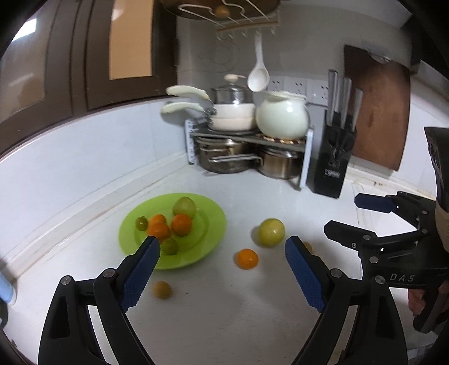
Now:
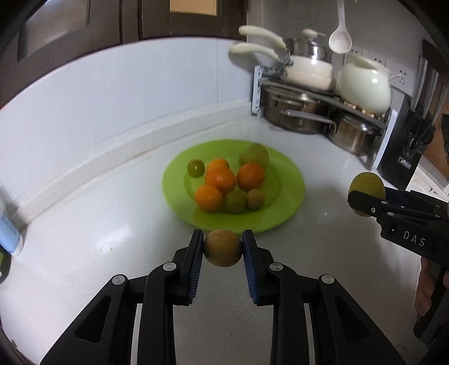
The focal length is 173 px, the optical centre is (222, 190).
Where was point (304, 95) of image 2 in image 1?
[228, 140]
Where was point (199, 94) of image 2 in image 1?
[140, 156]
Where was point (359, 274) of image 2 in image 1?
[285, 282]
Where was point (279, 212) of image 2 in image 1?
[204, 248]
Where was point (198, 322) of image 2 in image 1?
[157, 332]
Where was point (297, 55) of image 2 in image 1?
[219, 103]
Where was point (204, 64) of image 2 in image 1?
[141, 128]
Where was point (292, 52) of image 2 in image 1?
[215, 102]
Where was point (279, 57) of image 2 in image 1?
[204, 109]
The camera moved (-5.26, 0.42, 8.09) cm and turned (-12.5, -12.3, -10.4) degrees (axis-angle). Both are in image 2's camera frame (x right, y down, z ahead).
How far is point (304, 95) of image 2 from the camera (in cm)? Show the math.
Match in image 1: (228, 140)
Lens distortion: too large to triangulate
Depth by eye ≈ 35.4 cm
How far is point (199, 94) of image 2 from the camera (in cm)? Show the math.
Match in image 1: (140, 156)
Lens distortion: too large to triangulate
Depth by eye ≈ 38.1 cm
